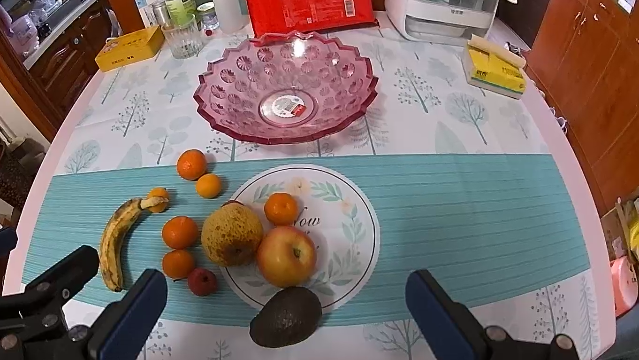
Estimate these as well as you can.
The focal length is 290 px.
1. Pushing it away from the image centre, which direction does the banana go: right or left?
left
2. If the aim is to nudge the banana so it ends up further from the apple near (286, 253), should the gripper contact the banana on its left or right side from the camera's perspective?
right
